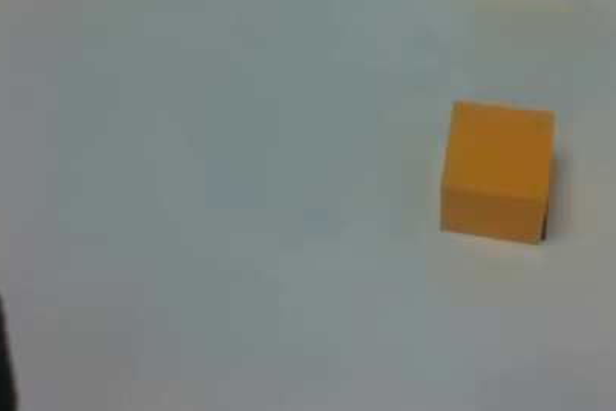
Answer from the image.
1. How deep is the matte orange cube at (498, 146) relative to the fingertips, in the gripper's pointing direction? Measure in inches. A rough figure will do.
9
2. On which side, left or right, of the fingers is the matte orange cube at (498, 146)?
right
